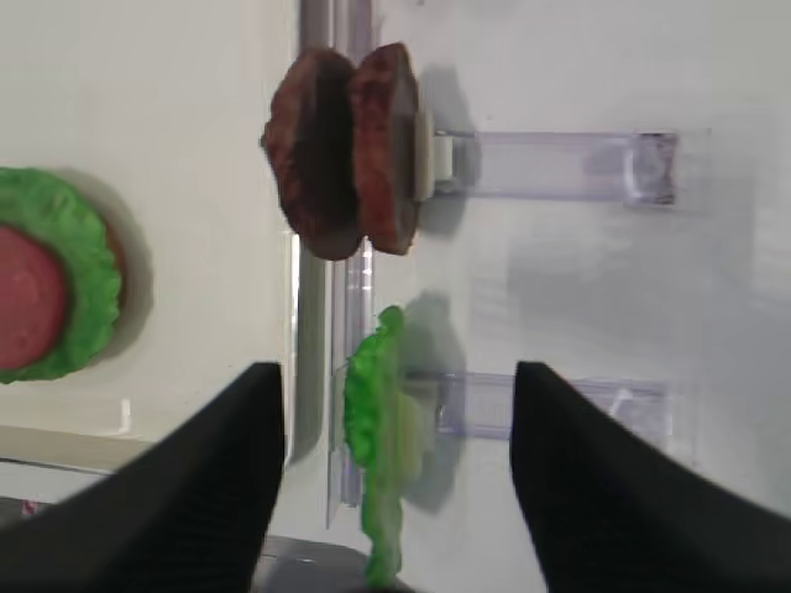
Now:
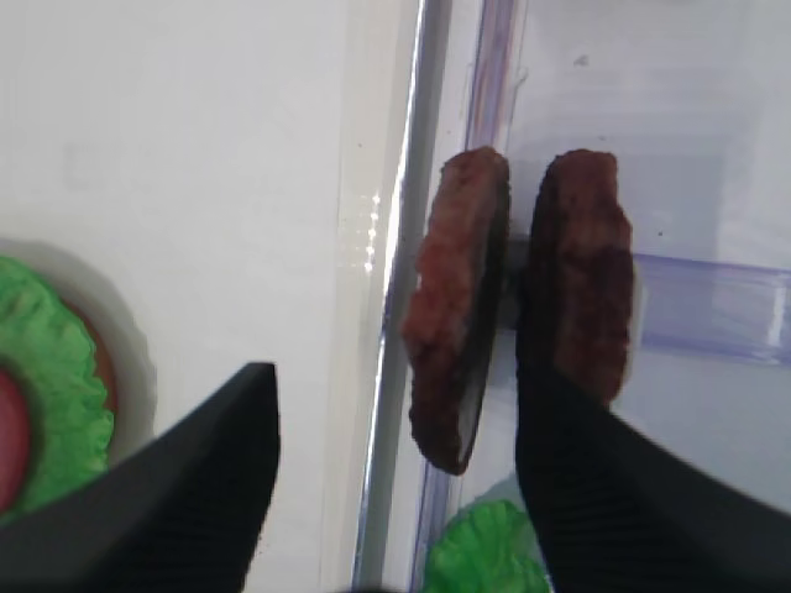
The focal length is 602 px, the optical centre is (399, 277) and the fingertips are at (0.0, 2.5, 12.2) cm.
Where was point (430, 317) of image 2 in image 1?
[274, 131]
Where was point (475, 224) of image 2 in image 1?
[303, 79]
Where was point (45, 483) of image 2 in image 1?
[77, 328]
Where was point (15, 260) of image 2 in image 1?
[47, 172]
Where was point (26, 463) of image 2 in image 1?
[64, 314]
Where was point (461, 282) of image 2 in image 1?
[292, 110]
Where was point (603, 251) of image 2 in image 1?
[370, 83]
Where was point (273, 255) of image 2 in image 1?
[226, 160]
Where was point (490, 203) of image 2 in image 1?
[312, 68]
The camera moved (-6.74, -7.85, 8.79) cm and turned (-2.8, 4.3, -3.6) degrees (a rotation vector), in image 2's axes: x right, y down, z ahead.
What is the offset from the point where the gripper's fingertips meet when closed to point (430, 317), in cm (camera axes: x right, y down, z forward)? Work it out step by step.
Match in image 1: (274, 131)
Lens distortion: small
Without the rotation = (274, 131) rotated by (2.8, -4.3, 3.6) degrees = (235, 87)
Disparity in y = 87 - 317 = -230 px
Pixels from centre = 87 - 277 = -190 px
Depth = (focal length · move down - pixels from centre · move ahead) / disparity = (602 · (-7.85) - (-190) · 8.79) / (-230) = (-4725.7 - (-1670.1)) / (-230) = -3055.6 / (-230) = 13.3 cm
Right of the camera = (x - centre x) · depth / focal length = (430 - 399) · 13.3 / 602 = 0.7 cm
Down from the camera = (y - centre y) · depth / focal length = (317 - 277) · 13.3 / 602 = 0.9 cm
From the fingertips = (right, down, depth) - fingertips = (0.7, 0.9, 13.3) - (0.0, 2.5, 12.2) = (0.7, -1.6, 1.1) cm
If I closed now, would that point be between the fingertips? no
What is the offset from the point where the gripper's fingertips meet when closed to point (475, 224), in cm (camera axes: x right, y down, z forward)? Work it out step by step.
Match in image 1: (303, 79)
Lens distortion: small
Without the rotation = (303, 79) rotated by (2.8, -4.3, 3.6) degrees = (268, 35)
Disparity in x = 268 - 475 = -207 px
Pixels from centre = 268 - 399 = -131 px
Depth = (focal length · move right - pixels from centre · move ahead) / disparity = (602 · (-6.74) - (-131) · 8.79) / (-207) = (-4057.48 - (-1151.49)) / (-207) = -2905.99 / (-207) = 14.0 cm
Right of the camera = (x - centre x) · depth / focal length = (475 - 399) · 14.0 / 602 = 1.8 cm
Down from the camera = (y - centre y) · depth / focal length = (224 - 277) · 14.0 / 602 = -1.2 cm
From the fingertips = (right, down, depth) - fingertips = (1.8, -1.2, 14.0) - (0.0, 2.5, 12.2) = (1.8, -3.7, 1.8) cm
If I closed now, would that point be between the fingertips? no
